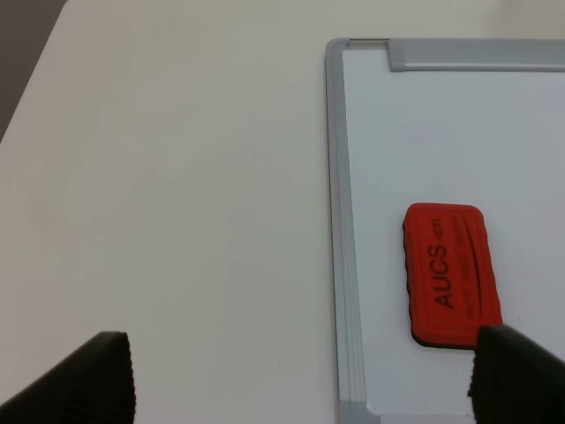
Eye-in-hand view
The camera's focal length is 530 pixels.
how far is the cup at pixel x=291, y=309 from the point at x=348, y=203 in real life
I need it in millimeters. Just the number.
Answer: no cup visible
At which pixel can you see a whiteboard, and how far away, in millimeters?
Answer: x=388, y=141, 483 mm
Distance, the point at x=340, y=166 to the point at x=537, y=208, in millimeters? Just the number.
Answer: 163
